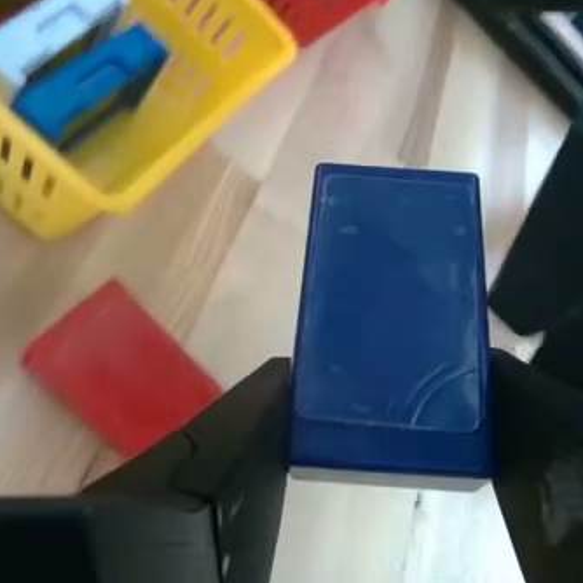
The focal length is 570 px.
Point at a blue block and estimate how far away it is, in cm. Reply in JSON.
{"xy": [390, 384], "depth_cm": 9.8}
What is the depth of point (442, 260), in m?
0.11
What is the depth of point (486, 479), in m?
0.09
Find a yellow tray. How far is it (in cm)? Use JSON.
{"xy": [226, 37], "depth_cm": 21.5}
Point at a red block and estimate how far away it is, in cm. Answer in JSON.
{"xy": [107, 358], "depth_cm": 16.9}
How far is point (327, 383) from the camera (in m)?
0.10
